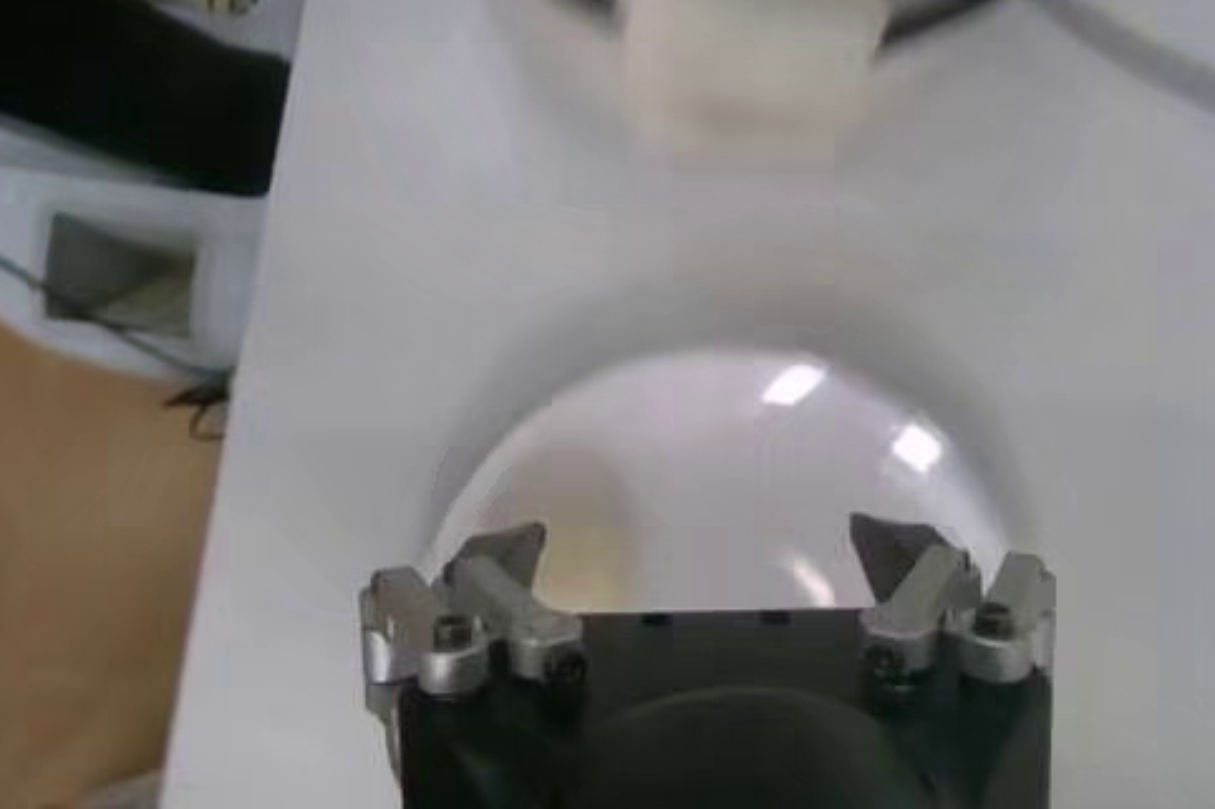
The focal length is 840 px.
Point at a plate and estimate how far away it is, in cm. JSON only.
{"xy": [724, 422], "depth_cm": 43.8}
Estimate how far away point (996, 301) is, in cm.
46.9
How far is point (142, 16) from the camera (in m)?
0.841
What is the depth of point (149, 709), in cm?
120.6
